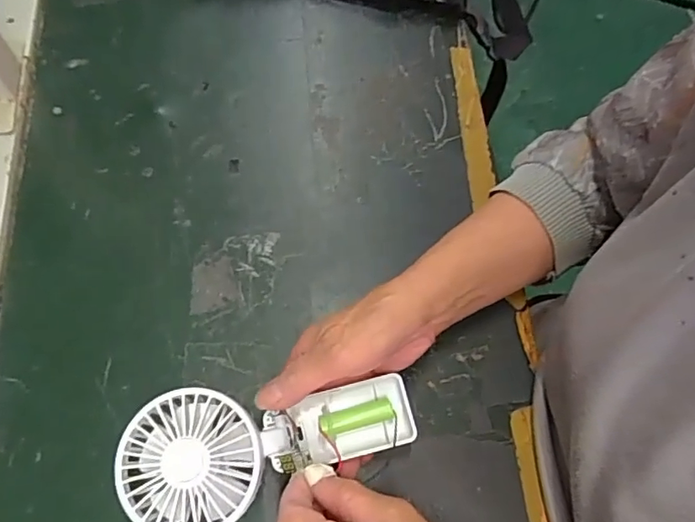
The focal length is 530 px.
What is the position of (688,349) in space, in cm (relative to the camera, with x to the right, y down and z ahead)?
(15.7, 4.1, 24.9)

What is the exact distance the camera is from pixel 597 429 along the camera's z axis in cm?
28.9

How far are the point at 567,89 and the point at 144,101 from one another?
118.3cm

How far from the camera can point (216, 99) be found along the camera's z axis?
1.544 ft

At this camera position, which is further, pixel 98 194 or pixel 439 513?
pixel 98 194

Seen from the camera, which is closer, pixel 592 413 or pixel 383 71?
pixel 592 413

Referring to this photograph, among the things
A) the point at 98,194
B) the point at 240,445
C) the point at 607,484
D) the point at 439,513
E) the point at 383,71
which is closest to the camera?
the point at 607,484

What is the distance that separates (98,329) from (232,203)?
0.14 meters

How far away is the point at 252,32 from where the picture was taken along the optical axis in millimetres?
503

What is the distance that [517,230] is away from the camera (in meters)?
0.36

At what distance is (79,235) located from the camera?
16.33 inches

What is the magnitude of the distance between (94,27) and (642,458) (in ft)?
1.79

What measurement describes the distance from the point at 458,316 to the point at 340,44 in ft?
0.96

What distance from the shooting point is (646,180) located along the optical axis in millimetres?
325

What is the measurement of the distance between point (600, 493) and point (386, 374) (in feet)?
0.45

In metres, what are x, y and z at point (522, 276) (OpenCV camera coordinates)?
(0.121, 0.012, 0.373)

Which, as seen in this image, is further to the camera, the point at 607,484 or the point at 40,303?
the point at 40,303

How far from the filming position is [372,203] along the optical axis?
17.37 inches

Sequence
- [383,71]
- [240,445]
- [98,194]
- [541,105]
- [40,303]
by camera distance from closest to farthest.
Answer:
[240,445] → [40,303] → [98,194] → [383,71] → [541,105]

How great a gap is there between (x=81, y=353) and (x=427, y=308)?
25.1cm

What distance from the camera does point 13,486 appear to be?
0.34 metres

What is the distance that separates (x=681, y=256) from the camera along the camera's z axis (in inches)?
10.41

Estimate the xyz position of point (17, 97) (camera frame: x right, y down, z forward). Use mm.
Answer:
(-282, -139, 451)
